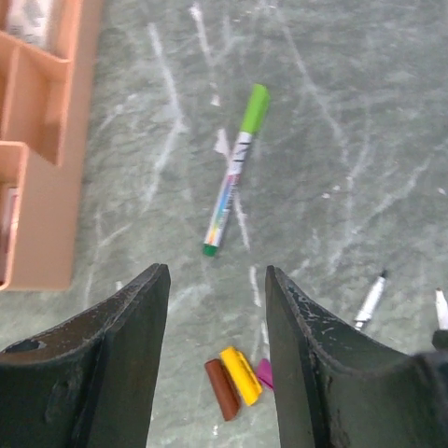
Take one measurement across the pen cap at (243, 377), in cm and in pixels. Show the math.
Actual size ~ 4.2 cm
Opposite edges: (228, 348), (256, 402)
Size in the image = sqrt((256 - 228)**2 + (402 - 348)**2) = 61 px
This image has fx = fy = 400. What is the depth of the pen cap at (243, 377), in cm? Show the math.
Distance = focal length * actual size / size in the image = 400 * 4.2 / 61 = 27.5 cm
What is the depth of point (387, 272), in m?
0.308
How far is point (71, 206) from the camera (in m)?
0.300
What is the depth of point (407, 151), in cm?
32.5
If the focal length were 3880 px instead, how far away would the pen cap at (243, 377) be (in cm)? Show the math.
Distance = focal length * actual size / size in the image = 3880 * 4.2 / 61 = 267.1 cm
